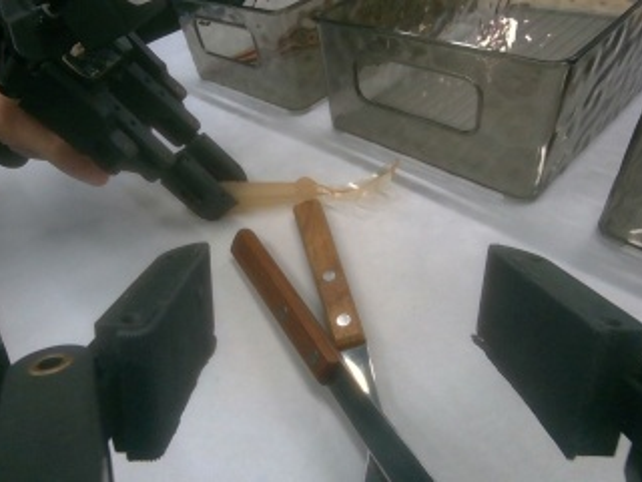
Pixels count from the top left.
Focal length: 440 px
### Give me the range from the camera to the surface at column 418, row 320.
19.4 cm

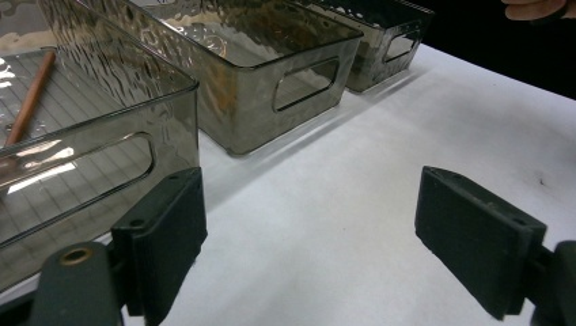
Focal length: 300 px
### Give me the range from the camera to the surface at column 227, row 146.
23.3 cm

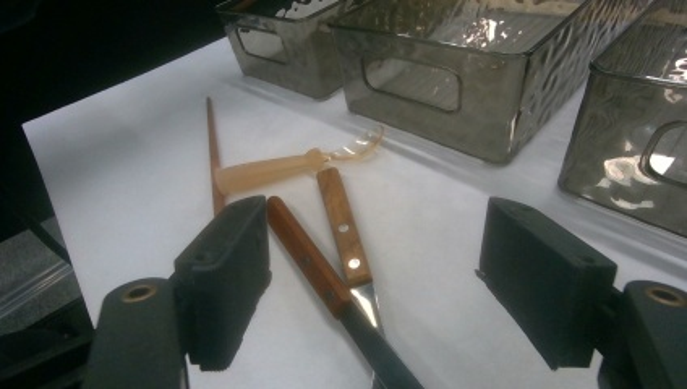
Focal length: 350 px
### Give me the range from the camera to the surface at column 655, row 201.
17.0 cm

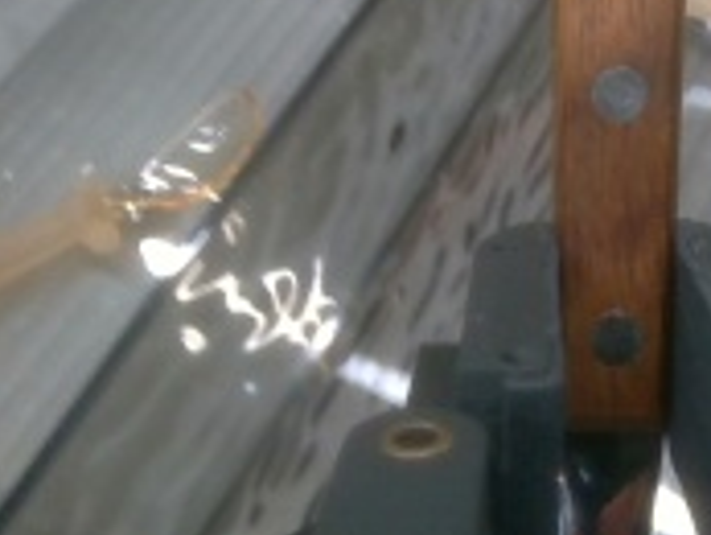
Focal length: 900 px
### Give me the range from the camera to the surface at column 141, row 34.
30.7 cm

